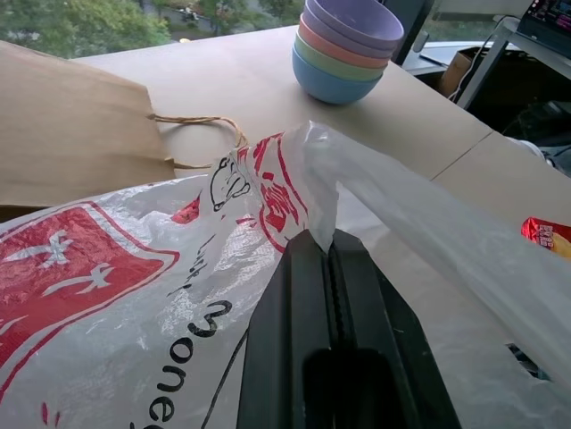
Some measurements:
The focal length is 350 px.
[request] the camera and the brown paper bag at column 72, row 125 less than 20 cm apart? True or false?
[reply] False
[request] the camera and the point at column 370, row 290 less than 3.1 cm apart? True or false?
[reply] False
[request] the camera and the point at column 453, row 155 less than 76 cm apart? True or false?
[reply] True
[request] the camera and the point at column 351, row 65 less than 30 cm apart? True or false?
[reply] False
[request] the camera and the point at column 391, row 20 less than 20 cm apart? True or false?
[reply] False
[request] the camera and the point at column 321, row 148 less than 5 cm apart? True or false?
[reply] False
